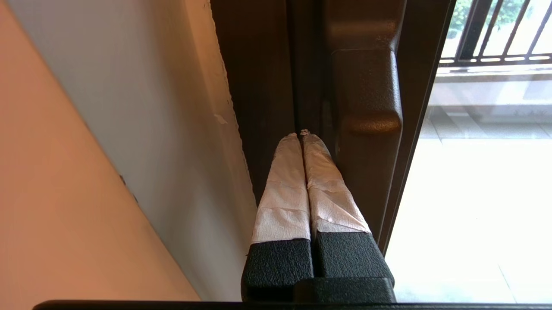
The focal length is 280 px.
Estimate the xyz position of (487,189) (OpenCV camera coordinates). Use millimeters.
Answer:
(1036, 138, 1352)

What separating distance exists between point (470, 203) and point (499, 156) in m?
0.417

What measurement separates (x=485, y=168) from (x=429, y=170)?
281 millimetres

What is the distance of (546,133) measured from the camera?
5.087ft

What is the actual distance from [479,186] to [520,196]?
0.167m

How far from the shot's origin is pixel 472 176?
55.85 inches

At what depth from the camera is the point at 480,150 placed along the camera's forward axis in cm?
153.5

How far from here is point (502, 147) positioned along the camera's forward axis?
60.36 inches

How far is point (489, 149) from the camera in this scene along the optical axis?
5.046 ft

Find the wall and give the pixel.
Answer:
(142, 129)

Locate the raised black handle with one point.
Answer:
(366,99)

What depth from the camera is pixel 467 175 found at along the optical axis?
142.6 centimetres

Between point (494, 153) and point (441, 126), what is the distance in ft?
1.044

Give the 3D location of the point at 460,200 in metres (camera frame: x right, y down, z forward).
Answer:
(0.881, 0.188, 1.317)

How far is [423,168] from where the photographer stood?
1496mm

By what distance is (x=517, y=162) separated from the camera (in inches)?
57.07
